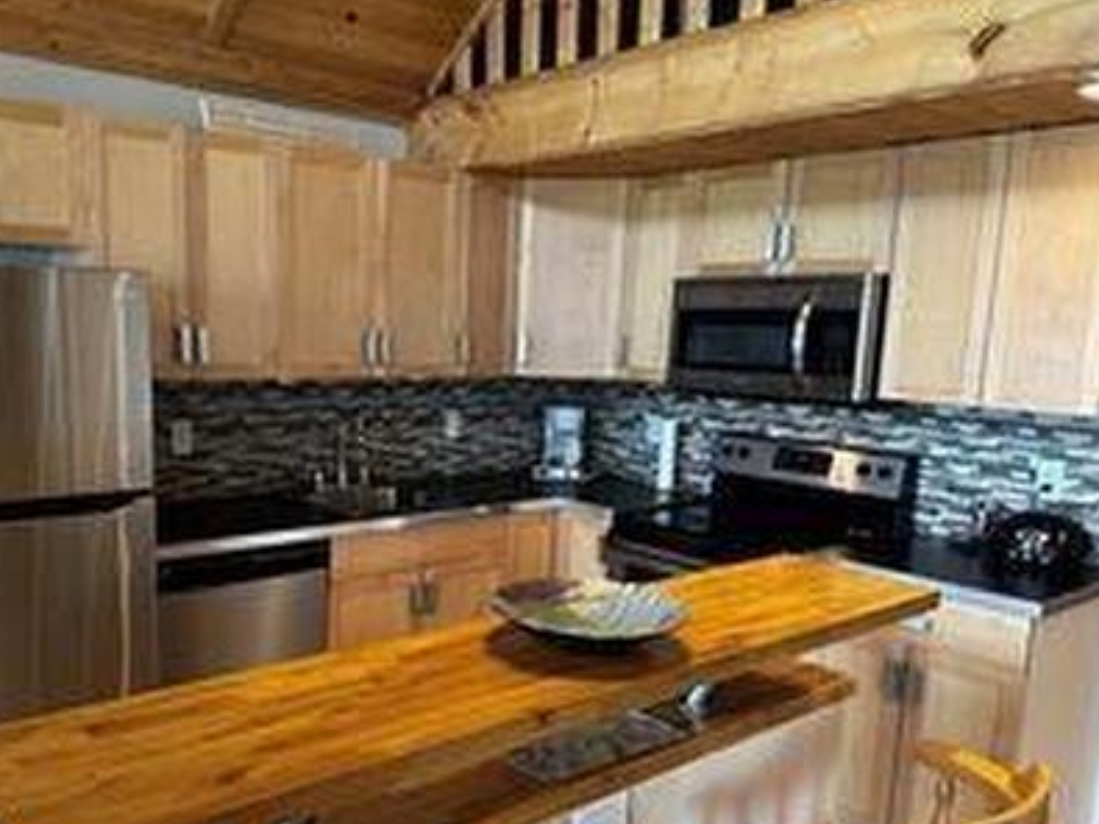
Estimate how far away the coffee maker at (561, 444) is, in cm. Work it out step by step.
Edges: (565, 404), (558, 482)
True size ≈ 35.6 cm
Size in the image = sqrt((565 - 558)^2 + (482 - 404)^2) = 78 px
Focal length ≈ 970 px
Depth = focal length * true size / size in the image = 970 * 35.6 / 78 = 442.7 cm
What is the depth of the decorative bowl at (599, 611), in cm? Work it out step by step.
Edges: (495, 610), (684, 614)
True size ≈ 31.1 cm
Size in the image = sqrt((684 - 495)^2 + (614 - 610)^2) = 189 px
Depth = focal length * true size / size in the image = 970 * 31.1 / 189 = 159.6 cm
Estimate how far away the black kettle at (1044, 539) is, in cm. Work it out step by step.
Edges: (982, 541), (1093, 542)
True size ≈ 33.1 cm
Size in the image = sqrt((1093 - 982)^2 + (542 - 541)^2) = 111 px
Depth = focal length * true size / size in the image = 970 * 33.1 / 111 = 289.3 cm
